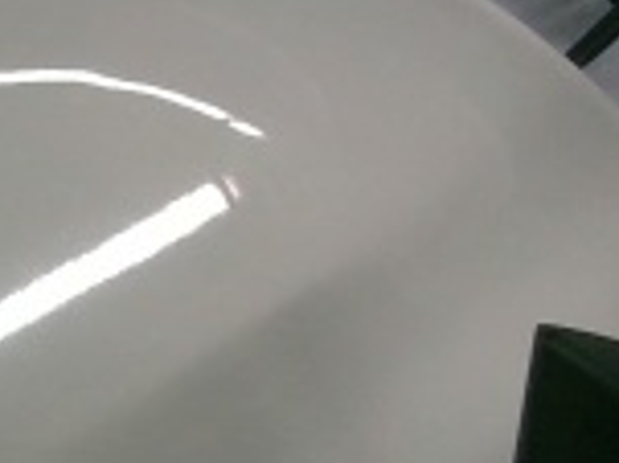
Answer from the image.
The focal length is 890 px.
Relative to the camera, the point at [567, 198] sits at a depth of 160 mm.
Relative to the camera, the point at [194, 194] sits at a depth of 148 mm.
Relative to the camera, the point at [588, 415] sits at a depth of 92 mm.
